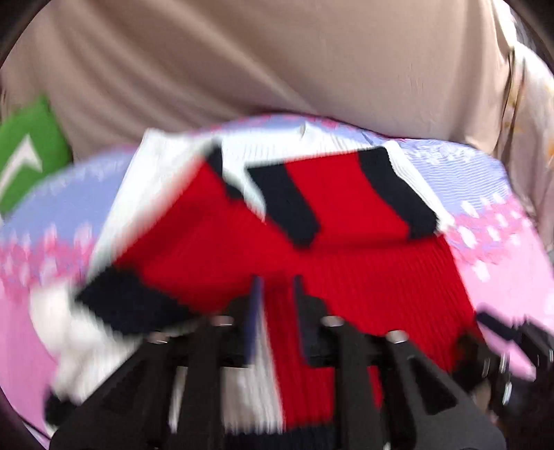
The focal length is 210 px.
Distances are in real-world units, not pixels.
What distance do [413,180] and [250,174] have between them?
229 millimetres

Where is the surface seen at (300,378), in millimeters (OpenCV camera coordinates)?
(18, 104, 119)

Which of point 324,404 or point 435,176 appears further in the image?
point 435,176

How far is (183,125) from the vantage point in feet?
1.230

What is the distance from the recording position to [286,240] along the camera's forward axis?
192 millimetres

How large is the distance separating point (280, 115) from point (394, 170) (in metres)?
0.234

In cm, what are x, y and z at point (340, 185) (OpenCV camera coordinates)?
(7.4, -4.8, 23.1)

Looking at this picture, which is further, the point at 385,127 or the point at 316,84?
the point at 385,127

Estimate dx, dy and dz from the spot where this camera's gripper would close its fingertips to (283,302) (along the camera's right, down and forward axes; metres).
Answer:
(0.006, 0.022, 0.024)

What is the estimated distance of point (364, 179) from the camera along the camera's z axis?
0.784 ft

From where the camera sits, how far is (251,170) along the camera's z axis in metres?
0.247

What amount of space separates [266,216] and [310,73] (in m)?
0.260

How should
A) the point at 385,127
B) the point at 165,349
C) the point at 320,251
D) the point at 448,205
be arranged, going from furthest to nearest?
the point at 385,127 > the point at 448,205 > the point at 320,251 > the point at 165,349

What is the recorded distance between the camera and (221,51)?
0.781ft

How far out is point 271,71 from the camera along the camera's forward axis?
0.914 feet

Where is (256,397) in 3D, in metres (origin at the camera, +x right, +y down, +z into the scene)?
(-0.012, 0.114, 0.110)

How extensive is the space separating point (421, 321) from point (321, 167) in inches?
7.91

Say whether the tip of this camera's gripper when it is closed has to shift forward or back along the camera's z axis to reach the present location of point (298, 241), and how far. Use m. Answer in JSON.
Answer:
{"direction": "forward", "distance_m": 0.059}

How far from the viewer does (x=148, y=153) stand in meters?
0.250

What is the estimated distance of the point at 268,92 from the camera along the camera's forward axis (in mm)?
321

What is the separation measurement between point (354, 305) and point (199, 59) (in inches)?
15.60

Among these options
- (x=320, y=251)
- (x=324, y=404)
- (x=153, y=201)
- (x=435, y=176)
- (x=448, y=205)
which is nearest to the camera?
(x=324, y=404)

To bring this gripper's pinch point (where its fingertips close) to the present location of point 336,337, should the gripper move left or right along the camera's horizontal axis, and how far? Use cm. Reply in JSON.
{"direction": "right", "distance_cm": 2.3}

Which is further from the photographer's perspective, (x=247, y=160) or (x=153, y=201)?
(x=247, y=160)

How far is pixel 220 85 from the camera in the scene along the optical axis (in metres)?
0.309

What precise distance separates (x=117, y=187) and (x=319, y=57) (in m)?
0.355

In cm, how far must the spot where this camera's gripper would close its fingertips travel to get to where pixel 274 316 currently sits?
3.6
